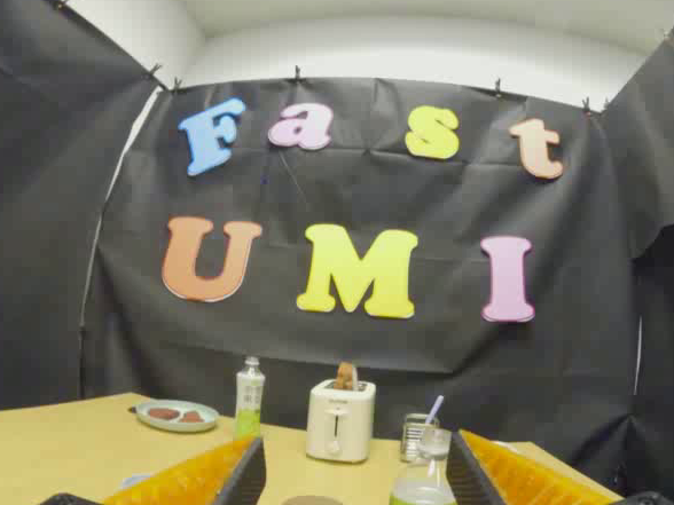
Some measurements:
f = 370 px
estimated depth of the point at column 217, row 202 - 117 centimetres
the point at column 98, row 310 z-depth - 106 centimetres
the point at column 229, row 376 depth (from camera) - 97 centimetres
depth of the point at column 303, row 108 - 127 centimetres
the point at column 551, row 57 depth value - 139 centimetres
distance camera to the point at column 225, row 229 - 113 centimetres
viewer distance to the point at column 299, row 347 - 99 centimetres
